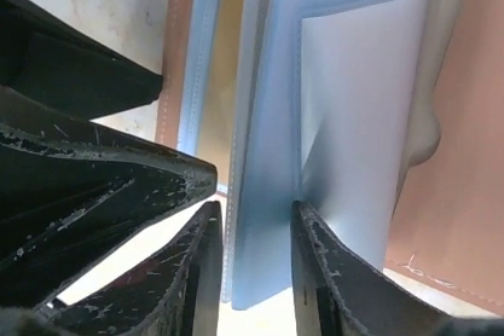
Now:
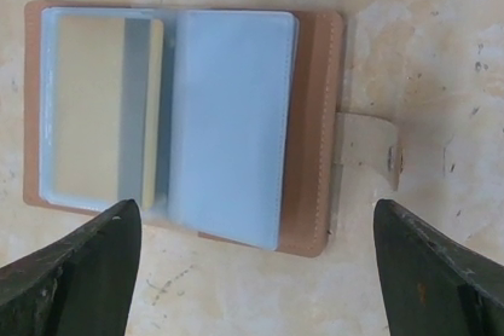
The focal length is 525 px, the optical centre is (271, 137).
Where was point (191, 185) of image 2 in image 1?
[387, 211]
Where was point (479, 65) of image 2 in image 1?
out of view
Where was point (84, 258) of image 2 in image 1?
on the gripper
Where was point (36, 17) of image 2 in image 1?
out of view
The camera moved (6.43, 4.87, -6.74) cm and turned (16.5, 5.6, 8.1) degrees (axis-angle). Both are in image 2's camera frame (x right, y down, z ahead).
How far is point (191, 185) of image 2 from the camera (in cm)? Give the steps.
Same point in image 1: (387, 211)
Lens distortion: small
With the camera's turn undone = (387, 211) rotated by (-16.5, -5.6, -8.1) degrees = (362, 358)
Shift in y = 358 - 185 = 173 px
Pixels from centre = 358 - 137 = 221 px
Depth = (focal length * move down - pixels from centre * move ahead) / shift = (525 * 4.87 - 221 * (-6.74)) / 173 = (2556.75 - (-1489.54)) / 173 = 4046.29 / 173 = 23.4 cm
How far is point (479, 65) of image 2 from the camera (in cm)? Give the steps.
Same point in image 1: out of view, so can't triangulate
Depth ≈ 20.3 cm
